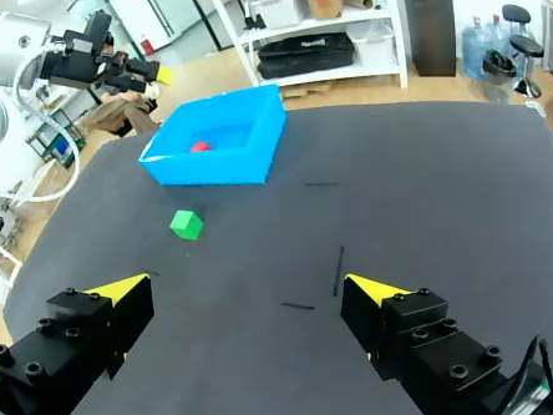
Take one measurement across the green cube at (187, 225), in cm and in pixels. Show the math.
Actual span ~ 4.3 cm
Endpoints: (175, 215), (198, 234)
Apparent span = sqrt((198 - 175)**2 + (234 - 215)**2) = 30 px
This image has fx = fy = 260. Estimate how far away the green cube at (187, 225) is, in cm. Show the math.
Depth = focal length * actual span / apparent span = 260 * 4.3 / 30 = 37.3 cm
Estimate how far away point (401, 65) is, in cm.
142.1
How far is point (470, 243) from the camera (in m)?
0.211
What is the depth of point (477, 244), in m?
0.205
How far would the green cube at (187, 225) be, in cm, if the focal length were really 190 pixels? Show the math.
Depth = focal length * actual span / apparent span = 190 * 4.3 / 30 = 27.2 cm
